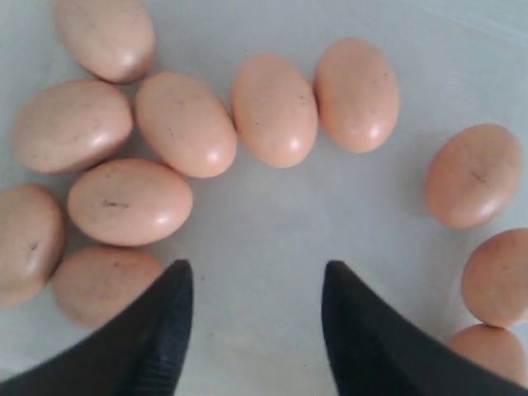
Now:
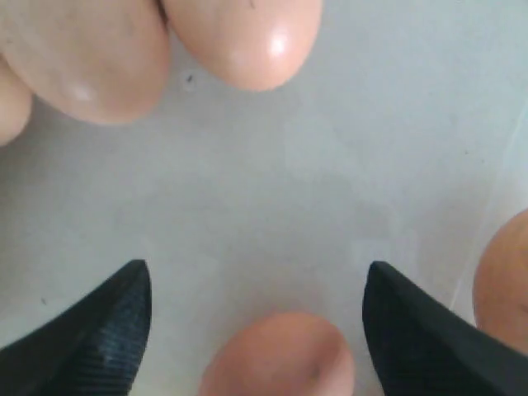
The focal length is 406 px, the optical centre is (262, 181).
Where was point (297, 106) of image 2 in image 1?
[367, 161]
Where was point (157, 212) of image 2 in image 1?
[279, 221]
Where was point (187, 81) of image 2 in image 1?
hidden
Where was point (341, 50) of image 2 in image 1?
[394, 131]
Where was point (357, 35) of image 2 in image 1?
[403, 123]
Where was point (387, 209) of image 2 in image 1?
[418, 227]
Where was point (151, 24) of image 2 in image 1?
[316, 116]
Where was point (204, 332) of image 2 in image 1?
[302, 301]
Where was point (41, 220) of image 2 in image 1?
[208, 222]
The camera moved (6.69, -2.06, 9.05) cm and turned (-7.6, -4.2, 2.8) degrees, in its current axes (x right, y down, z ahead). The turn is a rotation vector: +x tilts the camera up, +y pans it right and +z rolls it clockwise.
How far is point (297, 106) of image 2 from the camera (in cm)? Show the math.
Same point in image 1: (367, 161)
Lens distortion: small
With the camera's turn undone = (367, 161) rotated by (7.6, 4.2, -2.8) degrees = (399, 99)
Disparity in x = 399 − 297 = 102 px
Pixels from centre = 399 − 262 = 137 px
Depth = (focal length × move right − pixels from centre × move ahead) / disparity = (406 × 6.69 − 137 × 9.05) / 102 = (2716.14 − 1239.85) / 102 = 1476.29 / 102 = 14.5 cm
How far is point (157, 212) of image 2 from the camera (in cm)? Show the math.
Same point in image 1: (279, 221)
Lens distortion: small
With the camera's turn undone = (279, 221) rotated by (7.6, 4.2, -2.8) degrees = (309, 165)
Disparity in x = 309 − 157 = 152 px
Pixels from centre = 309 − 262 = 47 px
Depth = (focal length × move right − pixels from centre × move ahead) / disparity = (406 × 6.69 − 47 × 9.05) / 152 = (2716.14 − 425.35) / 152 = 2290.79 / 152 = 15.1 cm
